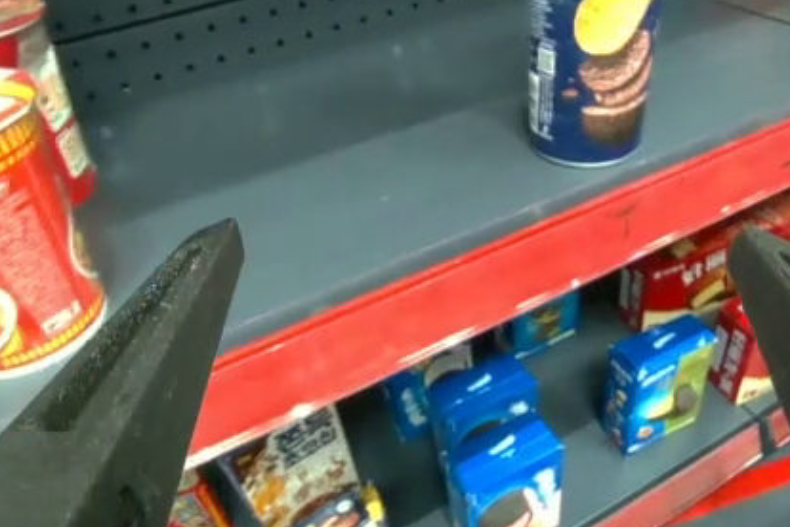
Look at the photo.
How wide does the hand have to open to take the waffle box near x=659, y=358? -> 4.7 in, roughly.
